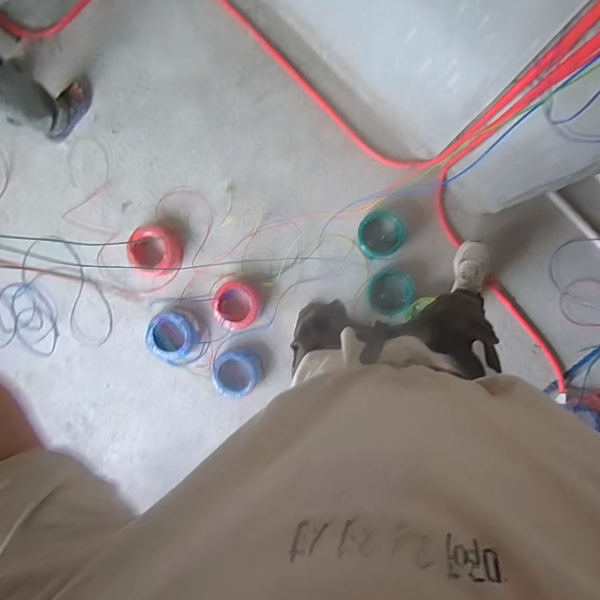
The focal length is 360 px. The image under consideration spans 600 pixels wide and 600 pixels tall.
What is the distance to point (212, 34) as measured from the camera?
1.40 meters

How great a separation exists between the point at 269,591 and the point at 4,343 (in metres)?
2.01

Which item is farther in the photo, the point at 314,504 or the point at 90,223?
the point at 90,223

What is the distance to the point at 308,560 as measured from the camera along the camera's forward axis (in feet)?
0.70

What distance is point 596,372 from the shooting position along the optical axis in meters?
1.38

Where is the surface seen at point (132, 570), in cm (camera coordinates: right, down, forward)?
(-11.7, 18.9, 24.9)

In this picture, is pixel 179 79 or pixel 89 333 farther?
pixel 89 333

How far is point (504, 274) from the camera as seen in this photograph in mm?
1360

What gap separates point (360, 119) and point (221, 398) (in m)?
1.28

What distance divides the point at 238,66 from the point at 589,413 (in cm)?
191.8

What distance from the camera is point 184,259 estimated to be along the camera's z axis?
1.51m

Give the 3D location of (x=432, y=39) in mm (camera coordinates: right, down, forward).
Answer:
(306, -600, 818)

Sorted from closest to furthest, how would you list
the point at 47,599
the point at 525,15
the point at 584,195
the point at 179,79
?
1. the point at 47,599
2. the point at 525,15
3. the point at 584,195
4. the point at 179,79

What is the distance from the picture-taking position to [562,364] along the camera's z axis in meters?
1.39

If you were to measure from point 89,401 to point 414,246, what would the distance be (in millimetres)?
1590

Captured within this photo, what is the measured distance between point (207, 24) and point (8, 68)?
2.352ft

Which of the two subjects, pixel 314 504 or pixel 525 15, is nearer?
pixel 314 504

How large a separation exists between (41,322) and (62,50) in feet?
3.81

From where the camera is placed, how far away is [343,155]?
140.2 cm

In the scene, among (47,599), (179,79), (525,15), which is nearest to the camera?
(47,599)

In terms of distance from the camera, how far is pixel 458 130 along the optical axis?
1.01 m

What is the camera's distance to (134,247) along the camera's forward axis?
146.6 cm

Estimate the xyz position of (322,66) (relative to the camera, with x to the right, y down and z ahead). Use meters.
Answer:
(0.090, -0.925, 1.408)
